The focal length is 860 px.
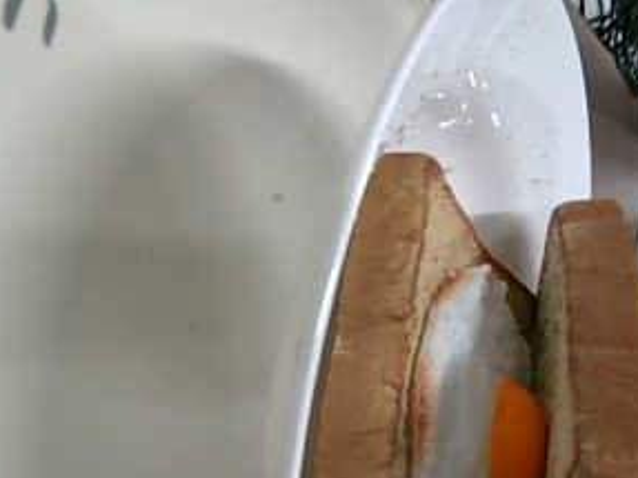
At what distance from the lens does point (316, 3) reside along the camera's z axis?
329mm

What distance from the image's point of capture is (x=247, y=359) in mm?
290

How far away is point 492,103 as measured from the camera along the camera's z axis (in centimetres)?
25.1

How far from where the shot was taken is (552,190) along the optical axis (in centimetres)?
26.8

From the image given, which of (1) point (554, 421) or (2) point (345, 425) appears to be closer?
(2) point (345, 425)

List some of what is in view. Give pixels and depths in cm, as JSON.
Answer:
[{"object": "fried egg", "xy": [483, 447], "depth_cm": 18.8}, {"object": "plate", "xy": [496, 81], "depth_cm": 24.8}]

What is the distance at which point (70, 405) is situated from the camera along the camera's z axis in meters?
0.218

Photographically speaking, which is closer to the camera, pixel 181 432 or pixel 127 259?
pixel 127 259

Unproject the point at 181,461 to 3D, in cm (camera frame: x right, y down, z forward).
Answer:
(-4.1, 6.7, 25.8)

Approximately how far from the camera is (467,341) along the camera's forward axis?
0.191 meters

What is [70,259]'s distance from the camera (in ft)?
0.716

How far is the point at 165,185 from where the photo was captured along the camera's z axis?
251 millimetres

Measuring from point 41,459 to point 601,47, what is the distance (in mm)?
791

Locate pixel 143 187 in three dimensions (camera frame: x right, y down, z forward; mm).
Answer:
(-49, -14, 242)

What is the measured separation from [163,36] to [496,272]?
11.6 centimetres

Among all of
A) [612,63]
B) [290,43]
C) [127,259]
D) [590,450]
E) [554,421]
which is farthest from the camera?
[612,63]

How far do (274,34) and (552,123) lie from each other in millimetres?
103

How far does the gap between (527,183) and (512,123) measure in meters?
0.020
